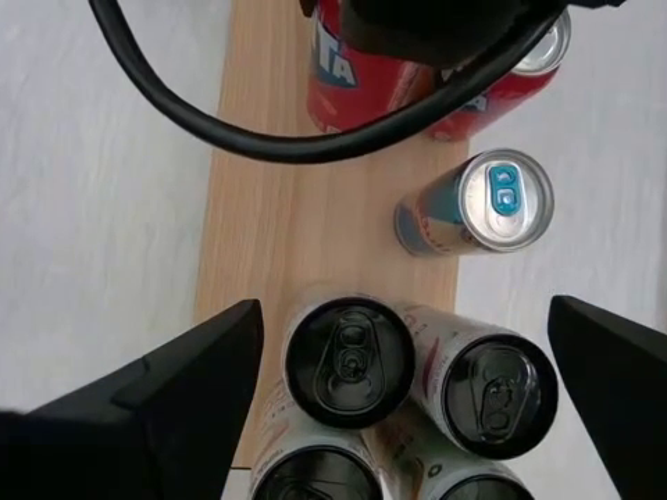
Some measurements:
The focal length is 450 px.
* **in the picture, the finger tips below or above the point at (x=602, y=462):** above
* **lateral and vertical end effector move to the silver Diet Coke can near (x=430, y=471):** right 2.1 cm, down 10.8 cm
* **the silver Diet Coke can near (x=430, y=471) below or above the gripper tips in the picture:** below
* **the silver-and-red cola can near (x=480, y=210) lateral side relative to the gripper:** right
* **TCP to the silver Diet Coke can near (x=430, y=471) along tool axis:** 5.8 cm
